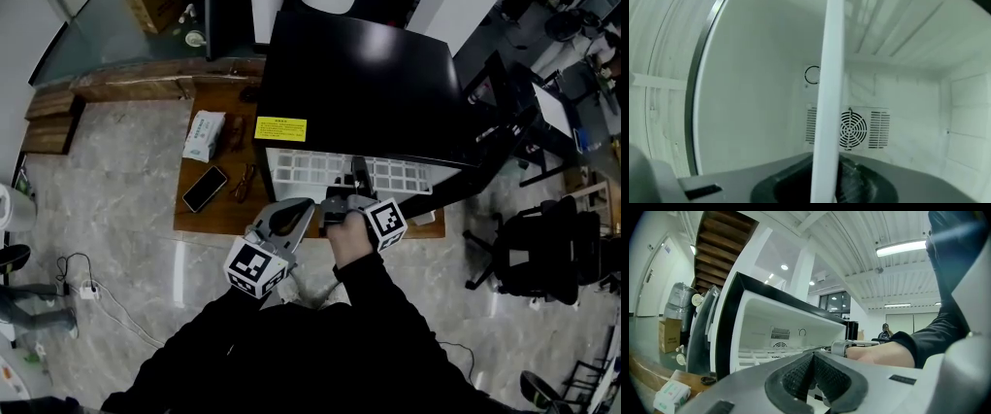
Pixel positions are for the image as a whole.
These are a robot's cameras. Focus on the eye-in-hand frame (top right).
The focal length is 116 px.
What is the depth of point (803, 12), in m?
0.143
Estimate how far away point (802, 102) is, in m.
0.278
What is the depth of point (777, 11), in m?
0.136
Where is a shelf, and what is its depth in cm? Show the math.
Pixel: (831, 71)
Endpoints: (817, 110), (841, 112)
Apparent size = √((841 − 817)² + (112 − 110)²) = 24 px
True size ≈ 1.4 cm
Depth = focal length × true size / apparent size = 116 × 1.4 / 24 = 6.8 cm
